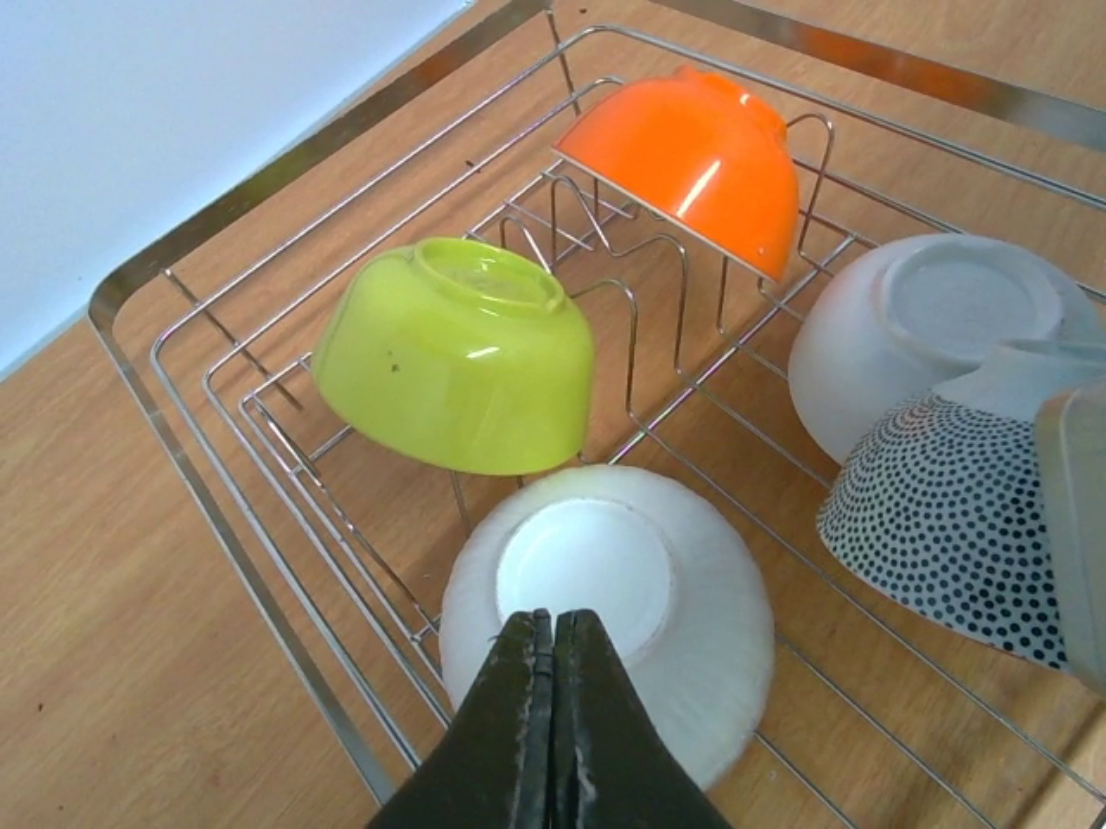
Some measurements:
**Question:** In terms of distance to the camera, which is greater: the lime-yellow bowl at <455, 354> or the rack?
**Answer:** The rack

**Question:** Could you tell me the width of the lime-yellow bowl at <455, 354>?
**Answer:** Approximately 9.8 cm

